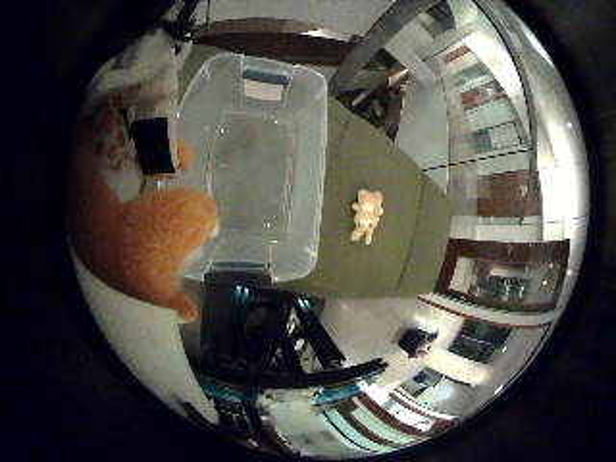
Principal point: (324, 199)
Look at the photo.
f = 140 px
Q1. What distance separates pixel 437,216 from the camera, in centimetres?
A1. The depth is 81.2 cm.

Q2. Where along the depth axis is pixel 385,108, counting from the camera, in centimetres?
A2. Roughly 465.5 cm from the viewpoint.

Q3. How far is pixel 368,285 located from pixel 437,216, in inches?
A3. They're about 26.7 in apart.

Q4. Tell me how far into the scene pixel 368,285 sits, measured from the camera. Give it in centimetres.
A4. Depth: 54.4 cm.

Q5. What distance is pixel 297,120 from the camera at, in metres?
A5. Roughly 0.423 m.

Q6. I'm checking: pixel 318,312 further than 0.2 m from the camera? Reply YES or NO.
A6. YES.

